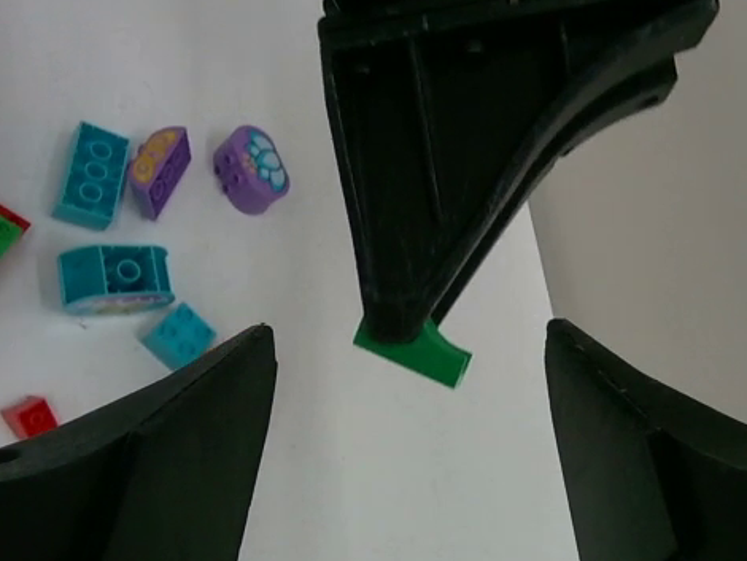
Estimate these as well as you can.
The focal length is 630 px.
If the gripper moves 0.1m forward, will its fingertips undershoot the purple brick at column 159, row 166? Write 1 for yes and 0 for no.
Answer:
1
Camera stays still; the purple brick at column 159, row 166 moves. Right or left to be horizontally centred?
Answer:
right
